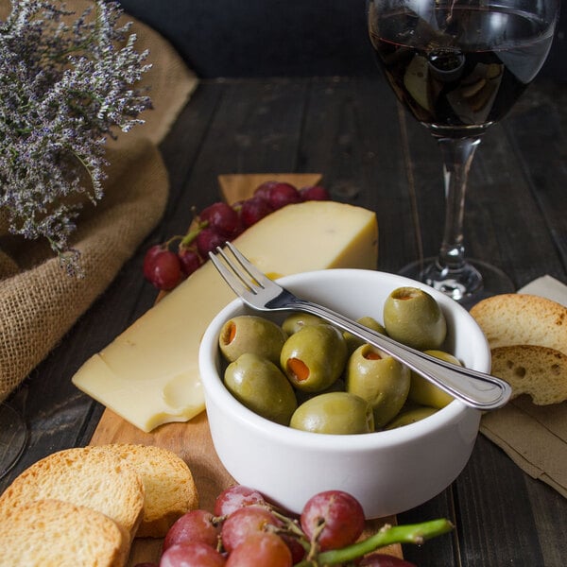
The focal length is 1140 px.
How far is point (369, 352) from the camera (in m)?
0.449
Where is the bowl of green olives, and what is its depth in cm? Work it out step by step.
Location: (341, 393)
Edges: (205, 393), (489, 370)
Size in pixels = sqrt((489 - 205)^2 + (393 - 370)^2) = 285 px
Physical size ≈ 10.9 cm
Depth = focal length * physical size / size in pixels = 1140 * 10.9 / 285 = 43.6 cm
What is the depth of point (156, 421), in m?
0.493
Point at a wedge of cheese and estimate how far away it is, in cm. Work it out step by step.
Location: (189, 309)
Edges: (101, 403), (359, 207)
Size in pixels = sqrt((359 - 101)^2 + (403 - 207)^2) = 324 px
Physical size ≈ 15.5 cm
Depth = focal length * physical size / size in pixels = 1140 * 15.5 / 324 = 54.5 cm
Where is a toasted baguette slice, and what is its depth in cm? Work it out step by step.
Location: (159, 485)
Edges: (140, 445), (175, 520)
Size in pixels = sqrt((175 - 140)^2 + (520 - 445)^2) = 83 px
Physical size ≈ 3.2 cm
Depth = focal length * physical size / size in pixels = 1140 * 3.2 / 83 = 44.0 cm
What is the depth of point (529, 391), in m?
0.488
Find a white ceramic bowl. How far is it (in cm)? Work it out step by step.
Location: (347, 456)
Edges: (211, 431), (477, 411)
Size in pixels = sqrt((477 - 211)^2 + (431 - 411)^2) = 267 px
Physical size ≈ 10.0 cm
Depth = focal length * physical size / size in pixels = 1140 * 10.0 / 267 = 42.7 cm
